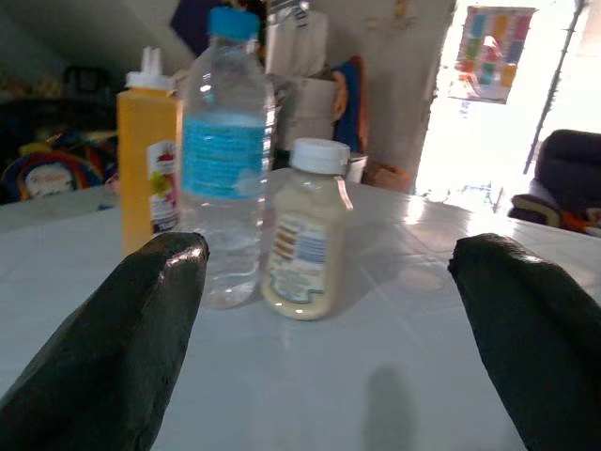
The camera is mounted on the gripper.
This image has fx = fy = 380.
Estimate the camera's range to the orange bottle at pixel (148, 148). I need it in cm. 30.8 centimetres.
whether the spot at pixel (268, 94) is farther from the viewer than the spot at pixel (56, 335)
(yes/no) Yes.
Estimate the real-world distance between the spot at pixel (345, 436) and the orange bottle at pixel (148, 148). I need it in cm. 25.0 centimetres.
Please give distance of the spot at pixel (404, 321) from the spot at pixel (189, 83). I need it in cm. 24.0 centimetres.
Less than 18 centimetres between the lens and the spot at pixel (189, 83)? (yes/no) No.
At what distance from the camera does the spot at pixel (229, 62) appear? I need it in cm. 24.1 centimetres.
